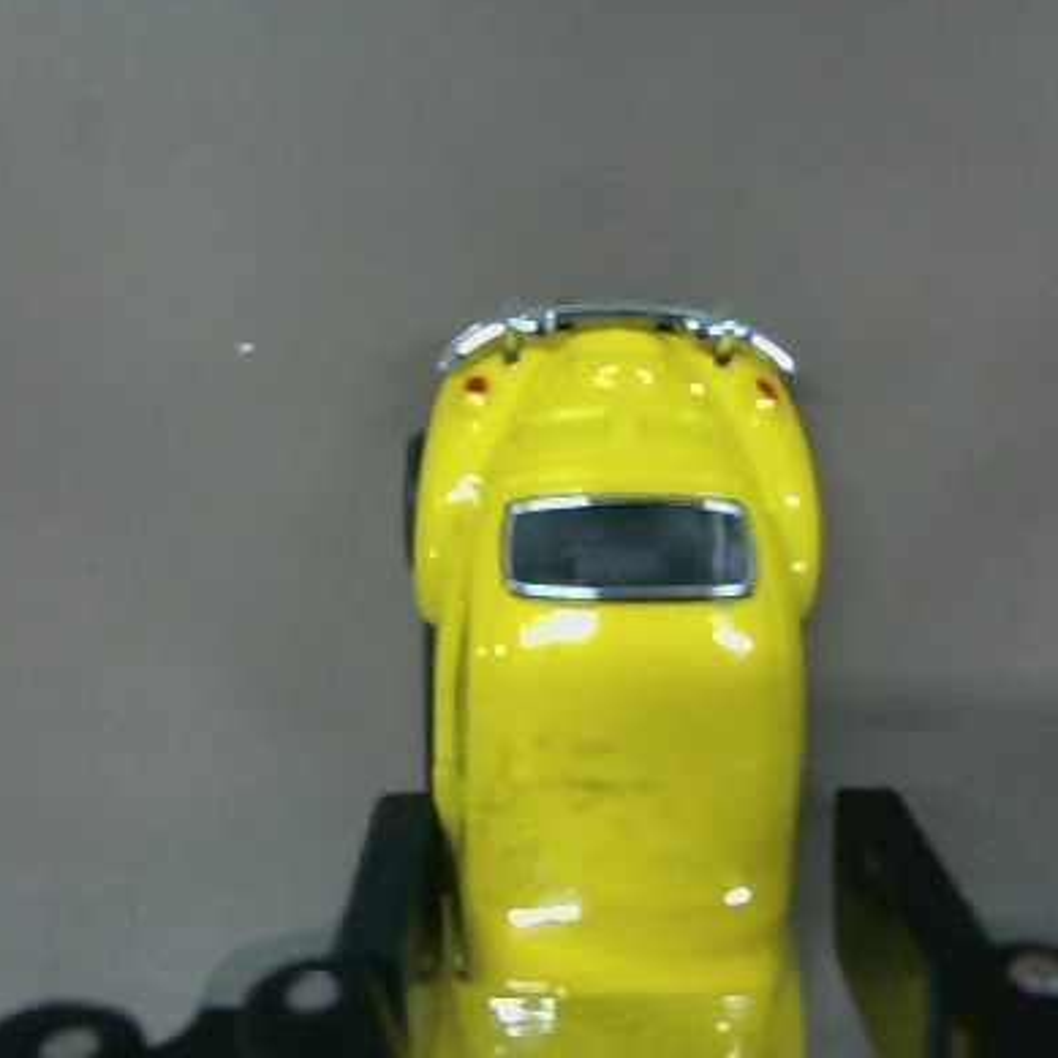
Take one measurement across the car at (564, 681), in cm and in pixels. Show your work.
True size ≈ 4.1 cm
Edge pixels: (431, 681), (803, 681)
Size in the image = 803 - 431 = 372 px
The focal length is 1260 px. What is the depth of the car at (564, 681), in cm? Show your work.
Depth = focal length × true size / size in the image = 1260 × 4.1 / 372 = 13.9 cm
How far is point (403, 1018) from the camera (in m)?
0.106
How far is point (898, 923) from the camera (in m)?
0.121
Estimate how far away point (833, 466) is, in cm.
16.0
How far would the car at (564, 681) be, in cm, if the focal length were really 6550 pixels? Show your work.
Depth = focal length × true size / size in the image = 6550 × 4.1 / 372 = 72.2 cm
